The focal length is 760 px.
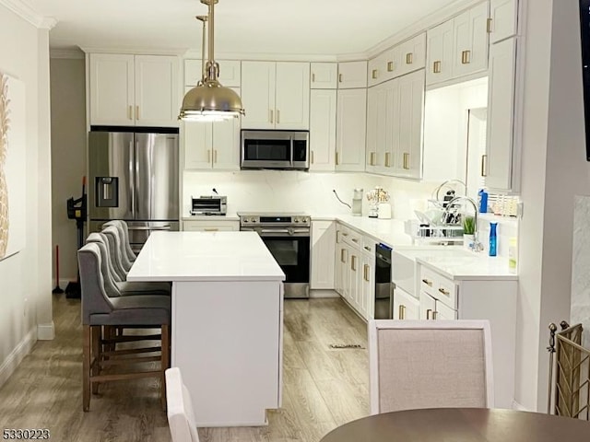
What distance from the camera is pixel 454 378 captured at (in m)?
2.71

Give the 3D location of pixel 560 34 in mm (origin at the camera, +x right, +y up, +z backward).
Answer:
(1373, 964, -3930)

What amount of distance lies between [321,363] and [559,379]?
2398 millimetres

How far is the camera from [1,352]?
507cm

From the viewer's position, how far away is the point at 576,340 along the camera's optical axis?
356 centimetres

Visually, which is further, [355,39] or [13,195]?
[355,39]

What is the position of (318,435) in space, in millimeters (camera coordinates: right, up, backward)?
(130, -1183, -4203)

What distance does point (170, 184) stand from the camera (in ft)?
25.7

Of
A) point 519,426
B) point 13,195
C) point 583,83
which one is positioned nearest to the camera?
point 519,426

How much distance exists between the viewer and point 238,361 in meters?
4.30

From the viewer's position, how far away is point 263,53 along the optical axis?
322 inches

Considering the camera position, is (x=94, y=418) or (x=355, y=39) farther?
(x=355, y=39)

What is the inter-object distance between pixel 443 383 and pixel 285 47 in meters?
5.58

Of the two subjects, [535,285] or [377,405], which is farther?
[535,285]

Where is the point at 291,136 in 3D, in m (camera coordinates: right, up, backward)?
(-0.03, 0.91, -8.20)

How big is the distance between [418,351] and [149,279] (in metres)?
1.91

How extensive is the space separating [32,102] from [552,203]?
405 cm

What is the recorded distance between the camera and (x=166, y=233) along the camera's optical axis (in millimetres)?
6633

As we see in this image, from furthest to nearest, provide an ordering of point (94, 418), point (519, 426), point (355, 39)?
point (355, 39) → point (94, 418) → point (519, 426)

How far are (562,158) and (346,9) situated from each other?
2297mm

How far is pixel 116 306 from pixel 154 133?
3717mm

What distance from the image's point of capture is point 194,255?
5125mm

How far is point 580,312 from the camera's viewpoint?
11.9 ft
